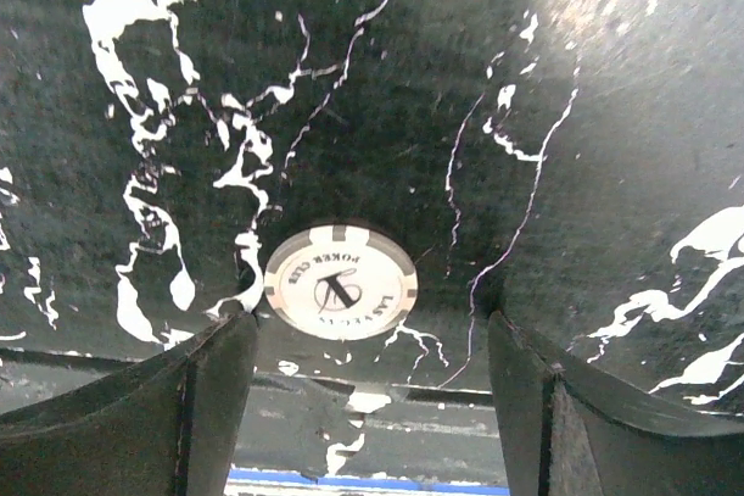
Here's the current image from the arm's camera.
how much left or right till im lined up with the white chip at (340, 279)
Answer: Left: 0.3 inches
